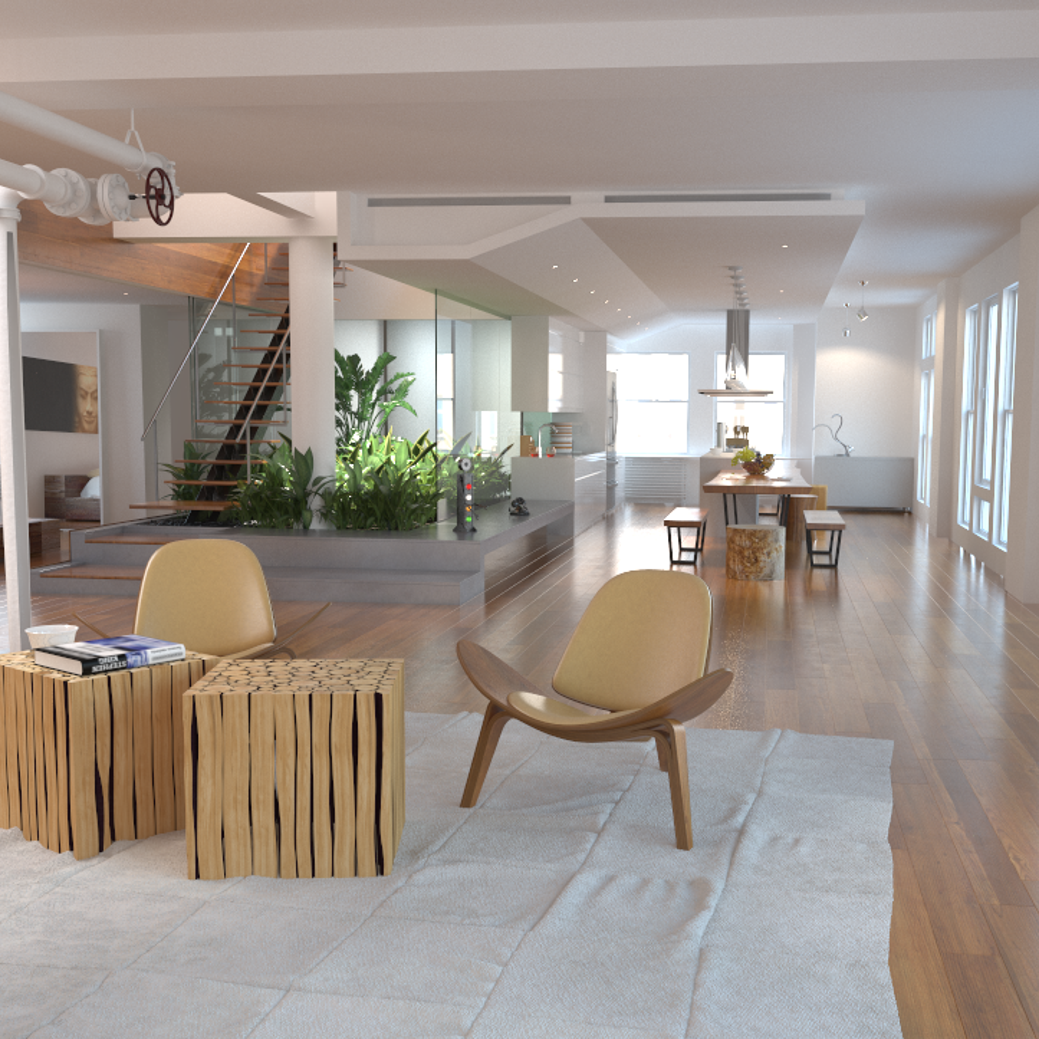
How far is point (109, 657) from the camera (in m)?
3.807
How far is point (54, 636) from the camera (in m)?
3.900
